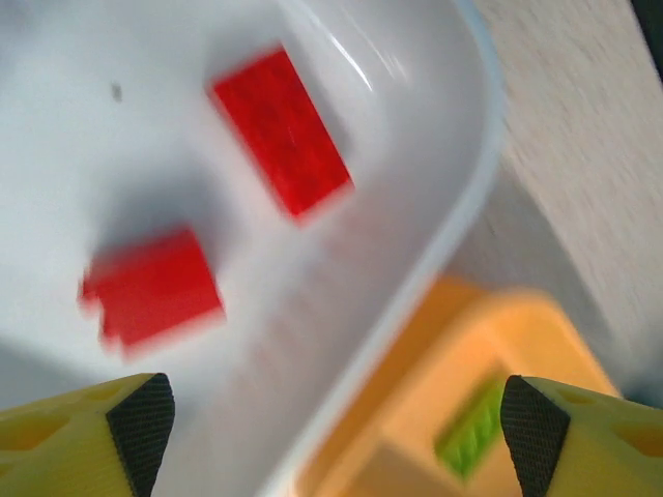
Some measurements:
The horizontal offset in the image from the tool tip to the small red lego @ (267, 104) is 2.7 cm left.
Relative to where the jaws point in the wrist view, the small red lego @ (267, 104) is 5.2 cm up.
The approach depth from the fingertips to the small red lego @ (267, 104) is about 9.5 cm.
